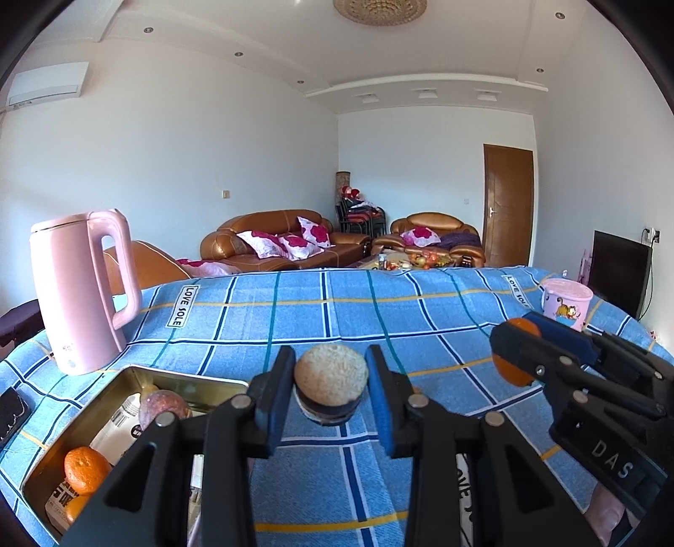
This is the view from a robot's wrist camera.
how far is it the tablecloth seen at (337, 311) to the orange seen at (516, 364)
A rough figure will do.
Answer:
29 cm
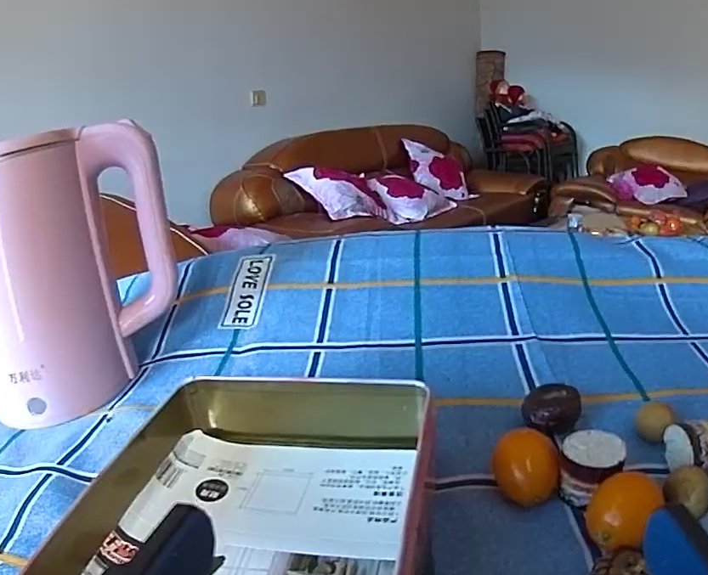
how far is it the point at (161, 476) to the pink tin seen at (273, 571)
A rough figure will do.
Answer:
9 cm
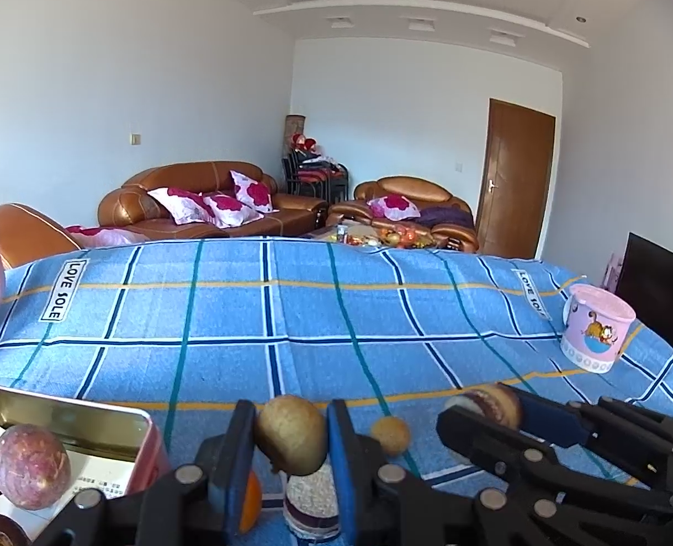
how far is it the kiwi seen at (292, 442) to the tablecloth seen at (245, 322)
A rough figure will do.
Answer:
22 cm
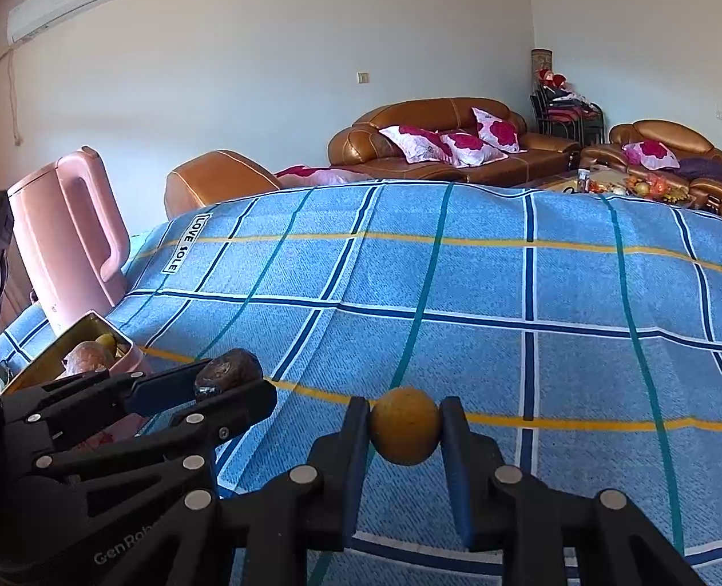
how far is it the small yellow fruit seen at (404, 425) to the point at (187, 151)
A rough figure will do.
Answer:
239 cm
